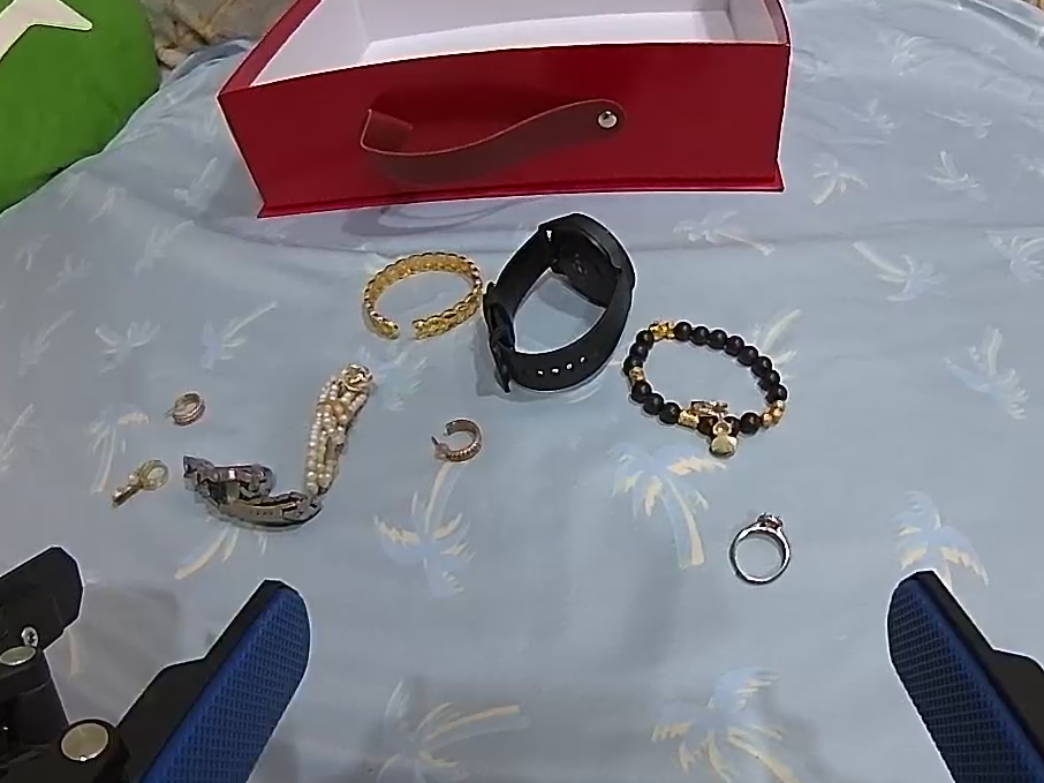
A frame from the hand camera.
What width must the gripper clear to close on the black watch at (575,246) in centimetres? 6.3
Could you figure out which of the red box at (620,53) and the green round cushion at (57,64) is farther away? green round cushion
